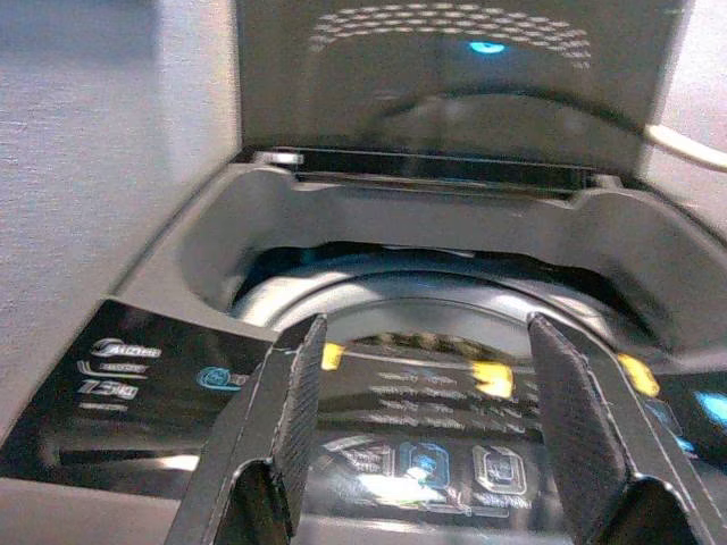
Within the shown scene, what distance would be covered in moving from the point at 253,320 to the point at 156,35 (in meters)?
0.412

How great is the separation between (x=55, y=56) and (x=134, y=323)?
33.2 centimetres

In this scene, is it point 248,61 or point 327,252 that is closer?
point 248,61

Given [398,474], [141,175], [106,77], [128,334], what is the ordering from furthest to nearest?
[141,175]
[106,77]
[128,334]
[398,474]

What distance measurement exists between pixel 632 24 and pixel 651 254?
0.227 m

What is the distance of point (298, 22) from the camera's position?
45.0 centimetres

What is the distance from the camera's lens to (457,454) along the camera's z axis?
200mm

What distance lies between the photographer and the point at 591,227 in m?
0.490

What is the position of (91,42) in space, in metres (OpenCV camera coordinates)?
(-0.286, -0.236, 0.476)

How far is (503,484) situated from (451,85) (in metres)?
0.416

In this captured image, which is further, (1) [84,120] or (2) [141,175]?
(2) [141,175]

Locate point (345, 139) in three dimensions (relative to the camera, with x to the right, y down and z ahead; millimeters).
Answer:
(-24, -146, 512)

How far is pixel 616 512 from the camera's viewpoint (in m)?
0.069

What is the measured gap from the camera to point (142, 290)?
0.918 feet

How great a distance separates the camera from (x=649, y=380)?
0.235m

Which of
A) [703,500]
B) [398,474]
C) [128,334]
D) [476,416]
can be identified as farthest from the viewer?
[128,334]

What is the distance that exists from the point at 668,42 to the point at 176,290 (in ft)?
1.669

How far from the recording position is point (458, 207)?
1.642 feet

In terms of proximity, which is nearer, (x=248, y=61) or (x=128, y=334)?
(x=128, y=334)

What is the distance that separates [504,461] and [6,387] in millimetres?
232

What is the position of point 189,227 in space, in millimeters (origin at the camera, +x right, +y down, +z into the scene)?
(-136, -33, 353)

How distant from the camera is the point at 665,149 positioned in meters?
0.509

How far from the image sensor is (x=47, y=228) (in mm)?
426
